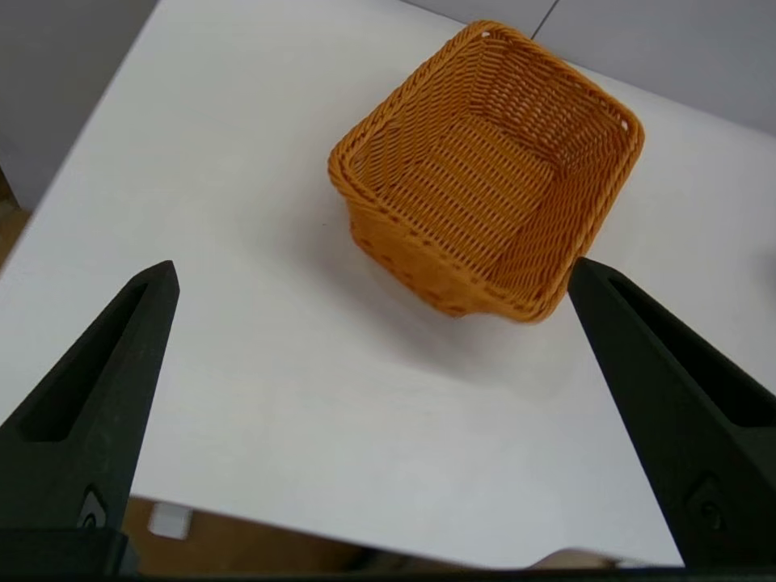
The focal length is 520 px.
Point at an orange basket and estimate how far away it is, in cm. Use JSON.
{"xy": [481, 168], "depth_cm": 50.8}
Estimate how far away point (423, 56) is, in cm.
58.1
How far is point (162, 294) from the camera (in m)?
0.105
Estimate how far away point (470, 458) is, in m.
0.388
